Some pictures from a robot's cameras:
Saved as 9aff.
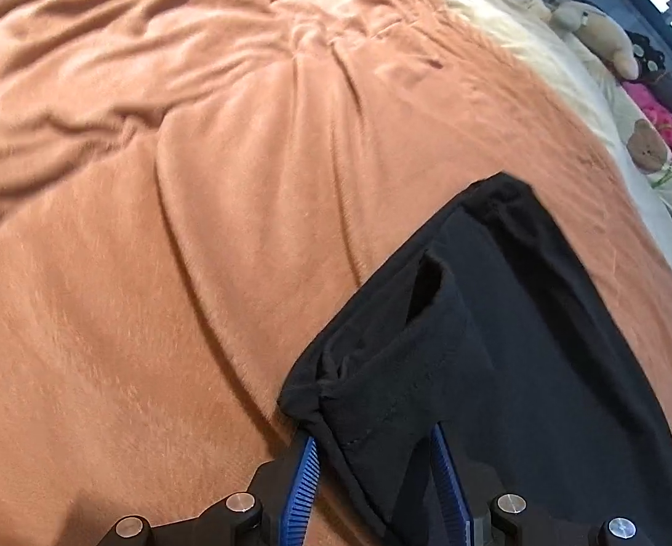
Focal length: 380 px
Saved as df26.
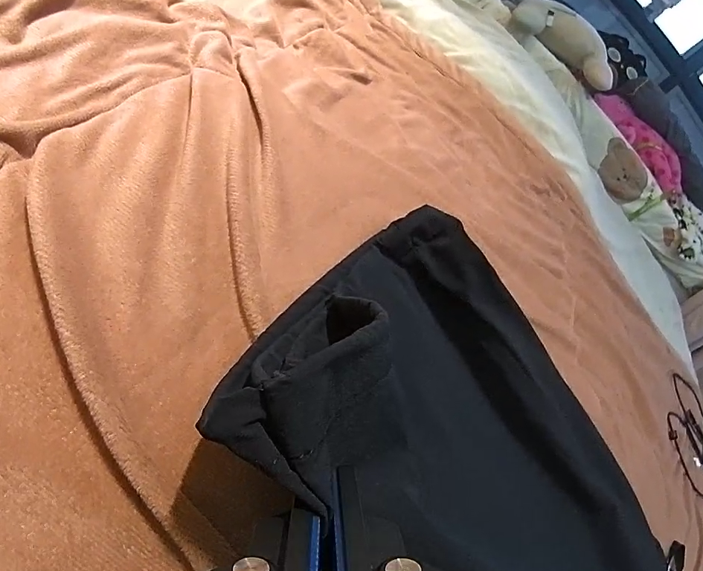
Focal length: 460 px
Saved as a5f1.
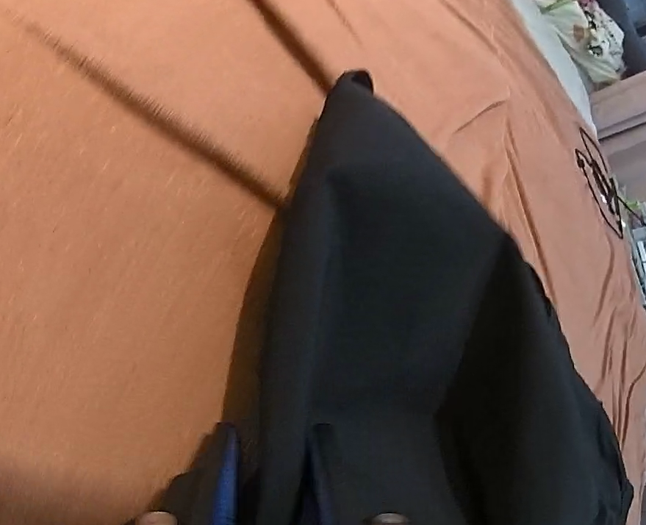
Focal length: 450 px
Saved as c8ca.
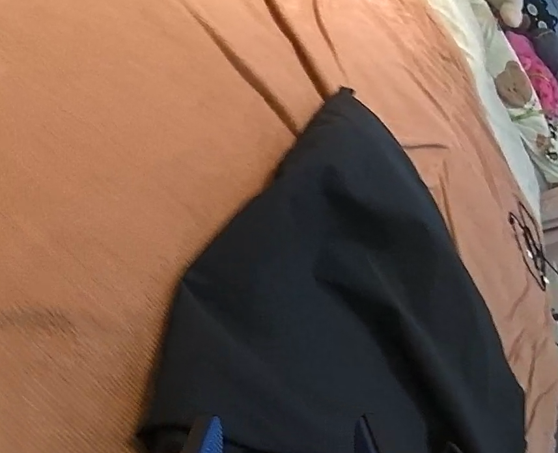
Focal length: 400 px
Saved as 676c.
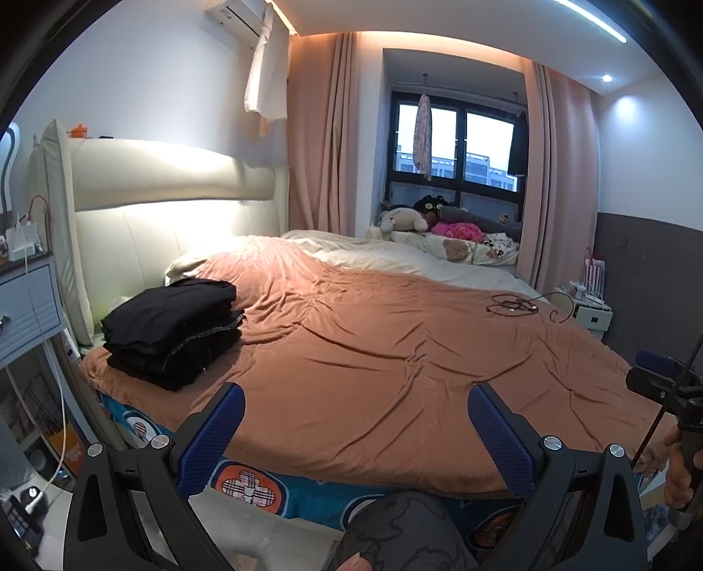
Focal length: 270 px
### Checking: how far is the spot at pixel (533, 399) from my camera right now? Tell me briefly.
45.7 cm or so.

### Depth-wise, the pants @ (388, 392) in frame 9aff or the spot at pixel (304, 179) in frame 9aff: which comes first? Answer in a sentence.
The pants @ (388, 392) in frame 9aff is closest.

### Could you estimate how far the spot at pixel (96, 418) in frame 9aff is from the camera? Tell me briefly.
10.2 cm or so.

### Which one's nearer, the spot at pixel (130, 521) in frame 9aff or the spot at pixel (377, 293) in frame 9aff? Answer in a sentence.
I'd say the spot at pixel (130, 521) in frame 9aff.

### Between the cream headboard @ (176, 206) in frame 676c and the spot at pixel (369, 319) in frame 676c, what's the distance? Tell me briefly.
roughly 89.2 cm

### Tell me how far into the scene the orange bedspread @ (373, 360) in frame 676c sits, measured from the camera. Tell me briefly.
About 60.0 cm.

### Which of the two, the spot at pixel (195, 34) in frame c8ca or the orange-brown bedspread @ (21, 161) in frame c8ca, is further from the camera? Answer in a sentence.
The spot at pixel (195, 34) in frame c8ca is deeper.

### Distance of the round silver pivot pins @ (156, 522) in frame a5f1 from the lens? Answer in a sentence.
Its depth is about 6.7 cm.

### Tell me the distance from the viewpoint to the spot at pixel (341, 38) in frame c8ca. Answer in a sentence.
That's 43.3 cm.

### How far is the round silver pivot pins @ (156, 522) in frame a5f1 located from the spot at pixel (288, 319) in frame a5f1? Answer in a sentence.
That's roughly 7.4 cm.

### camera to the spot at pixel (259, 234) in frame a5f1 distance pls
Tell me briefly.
Around 15.4 cm.

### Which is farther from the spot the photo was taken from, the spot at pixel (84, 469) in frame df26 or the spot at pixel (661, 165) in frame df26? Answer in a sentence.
The farther one is the spot at pixel (661, 165) in frame df26.

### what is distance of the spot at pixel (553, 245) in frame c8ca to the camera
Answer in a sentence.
The depth is 160.1 cm.

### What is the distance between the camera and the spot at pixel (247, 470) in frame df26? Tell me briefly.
Roughly 15.9 cm.

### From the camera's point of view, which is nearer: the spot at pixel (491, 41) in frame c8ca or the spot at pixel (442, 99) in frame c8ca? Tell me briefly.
Should be the spot at pixel (442, 99) in frame c8ca.

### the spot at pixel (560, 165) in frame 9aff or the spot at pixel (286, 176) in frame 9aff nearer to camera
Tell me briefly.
Closer: the spot at pixel (286, 176) in frame 9aff

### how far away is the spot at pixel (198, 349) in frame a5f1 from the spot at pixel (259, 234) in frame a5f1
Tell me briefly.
Somewhere around 4.7 cm.

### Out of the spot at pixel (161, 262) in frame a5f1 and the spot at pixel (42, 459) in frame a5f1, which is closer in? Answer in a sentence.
The spot at pixel (42, 459) in frame a5f1 is nearer.

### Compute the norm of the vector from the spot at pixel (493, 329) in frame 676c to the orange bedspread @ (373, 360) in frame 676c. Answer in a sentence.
I get 45.3 cm.

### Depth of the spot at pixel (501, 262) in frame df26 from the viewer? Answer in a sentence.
The spot at pixel (501, 262) in frame df26 sits about 37.2 cm away.

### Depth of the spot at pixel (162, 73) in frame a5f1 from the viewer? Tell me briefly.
Estimated at 14.2 cm.

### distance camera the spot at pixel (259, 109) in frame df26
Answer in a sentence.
That's 27.0 cm.

